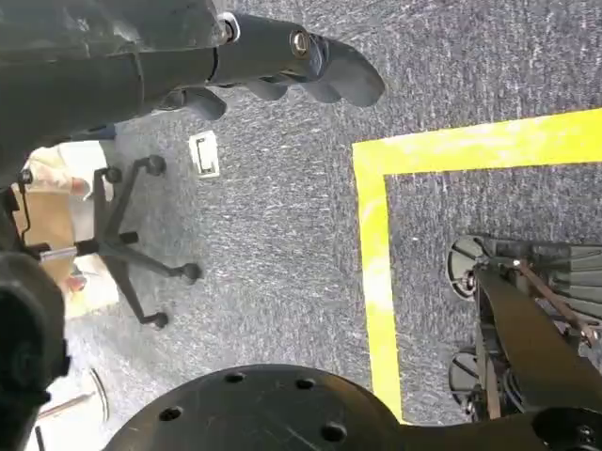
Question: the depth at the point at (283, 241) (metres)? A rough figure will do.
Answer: 0.96 metres

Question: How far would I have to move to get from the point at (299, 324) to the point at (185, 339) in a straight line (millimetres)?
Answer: 596 millimetres

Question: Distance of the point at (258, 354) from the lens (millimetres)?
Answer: 1121 millimetres

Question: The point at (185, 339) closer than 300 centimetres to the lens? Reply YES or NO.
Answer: YES

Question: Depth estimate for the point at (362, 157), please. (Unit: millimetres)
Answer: 754 millimetres

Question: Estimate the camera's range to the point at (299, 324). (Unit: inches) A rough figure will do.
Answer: 39 inches

